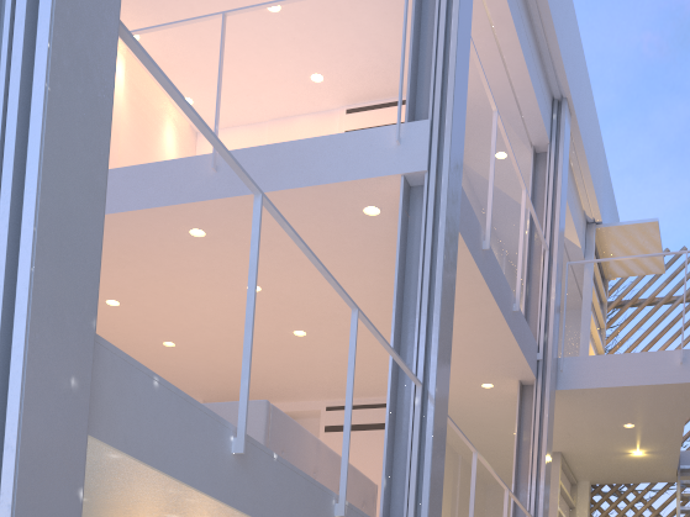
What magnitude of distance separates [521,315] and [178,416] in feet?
10.2

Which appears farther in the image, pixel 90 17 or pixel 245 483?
pixel 245 483

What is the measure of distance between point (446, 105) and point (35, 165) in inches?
89.2

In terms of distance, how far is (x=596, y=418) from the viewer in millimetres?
5566

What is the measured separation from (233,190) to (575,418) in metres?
2.60

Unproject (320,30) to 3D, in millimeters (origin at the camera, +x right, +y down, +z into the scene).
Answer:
(-101, -877, 5032)

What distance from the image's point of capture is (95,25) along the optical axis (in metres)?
1.74

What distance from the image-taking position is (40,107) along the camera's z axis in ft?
5.19

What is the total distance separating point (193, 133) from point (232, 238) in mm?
1777

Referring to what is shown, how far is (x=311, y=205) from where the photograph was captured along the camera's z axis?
3807mm

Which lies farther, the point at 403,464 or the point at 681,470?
the point at 681,470

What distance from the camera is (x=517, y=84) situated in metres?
5.24

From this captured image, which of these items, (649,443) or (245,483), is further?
(649,443)

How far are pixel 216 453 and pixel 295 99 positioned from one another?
359 centimetres

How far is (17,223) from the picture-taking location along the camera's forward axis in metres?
1.55

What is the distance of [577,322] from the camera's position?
723 cm

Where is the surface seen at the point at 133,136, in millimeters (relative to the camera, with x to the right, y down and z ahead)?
(-946, -494, 5188)

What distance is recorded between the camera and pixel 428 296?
3.39m

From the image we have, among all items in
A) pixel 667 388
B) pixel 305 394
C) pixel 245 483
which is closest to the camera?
pixel 245 483

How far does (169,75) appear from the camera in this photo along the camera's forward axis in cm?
539

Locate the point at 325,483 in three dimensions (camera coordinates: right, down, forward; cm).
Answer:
(-7, 69, 339)

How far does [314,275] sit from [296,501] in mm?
1979

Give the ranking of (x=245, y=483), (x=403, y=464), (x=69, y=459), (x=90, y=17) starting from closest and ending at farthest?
(x=69, y=459), (x=90, y=17), (x=245, y=483), (x=403, y=464)
